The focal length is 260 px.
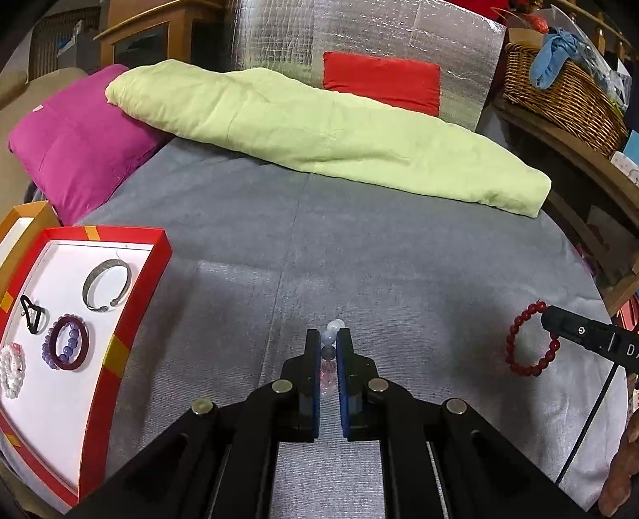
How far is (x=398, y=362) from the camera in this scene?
0.183 meters

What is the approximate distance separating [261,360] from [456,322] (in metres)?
0.179

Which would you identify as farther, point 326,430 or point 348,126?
point 348,126

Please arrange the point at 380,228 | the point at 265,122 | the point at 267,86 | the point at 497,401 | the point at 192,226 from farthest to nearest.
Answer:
the point at 267,86
the point at 265,122
the point at 380,228
the point at 192,226
the point at 497,401

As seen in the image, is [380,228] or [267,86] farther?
[267,86]

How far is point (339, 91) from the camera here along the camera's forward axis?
729mm

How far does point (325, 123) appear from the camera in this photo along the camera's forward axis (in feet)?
1.148

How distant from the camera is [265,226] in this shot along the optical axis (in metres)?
0.285

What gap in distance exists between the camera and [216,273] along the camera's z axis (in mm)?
228

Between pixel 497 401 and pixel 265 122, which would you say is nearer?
pixel 497 401

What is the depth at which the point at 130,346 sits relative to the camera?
15.8 centimetres

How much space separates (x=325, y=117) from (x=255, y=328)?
0.323 meters

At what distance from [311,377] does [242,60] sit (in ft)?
3.503

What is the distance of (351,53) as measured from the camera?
26.55 inches

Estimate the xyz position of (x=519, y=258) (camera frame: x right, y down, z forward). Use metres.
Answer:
(0.310, -0.006, 0.307)

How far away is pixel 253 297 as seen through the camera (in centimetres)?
21.6

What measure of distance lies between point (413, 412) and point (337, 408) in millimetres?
109

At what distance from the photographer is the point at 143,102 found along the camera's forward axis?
0.282 meters

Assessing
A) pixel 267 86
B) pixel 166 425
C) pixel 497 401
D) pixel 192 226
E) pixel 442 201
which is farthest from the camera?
pixel 267 86

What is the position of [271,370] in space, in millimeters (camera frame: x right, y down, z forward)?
(-35, 80, 171)

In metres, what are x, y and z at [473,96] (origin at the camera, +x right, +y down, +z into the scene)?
(0.578, -0.631, 0.689)

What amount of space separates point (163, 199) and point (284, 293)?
0.237 meters

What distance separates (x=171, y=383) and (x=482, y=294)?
313 mm
